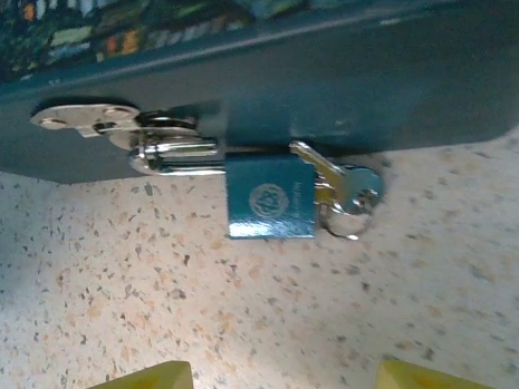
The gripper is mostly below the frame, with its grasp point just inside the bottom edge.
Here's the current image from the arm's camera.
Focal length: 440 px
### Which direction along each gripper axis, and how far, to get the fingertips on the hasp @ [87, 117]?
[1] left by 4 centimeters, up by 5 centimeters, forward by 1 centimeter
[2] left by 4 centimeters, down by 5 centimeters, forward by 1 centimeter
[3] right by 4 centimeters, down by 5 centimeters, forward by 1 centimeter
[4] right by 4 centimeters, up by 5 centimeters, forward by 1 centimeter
1

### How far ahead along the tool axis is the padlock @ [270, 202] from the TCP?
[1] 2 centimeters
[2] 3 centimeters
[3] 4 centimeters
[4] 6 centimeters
3

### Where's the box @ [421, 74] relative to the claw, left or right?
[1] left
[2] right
2

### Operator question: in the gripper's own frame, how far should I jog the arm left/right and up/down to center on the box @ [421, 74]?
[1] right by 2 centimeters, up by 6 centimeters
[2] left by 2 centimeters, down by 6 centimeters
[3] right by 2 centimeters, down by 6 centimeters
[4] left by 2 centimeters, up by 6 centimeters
1

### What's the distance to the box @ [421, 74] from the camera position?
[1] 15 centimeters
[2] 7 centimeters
2

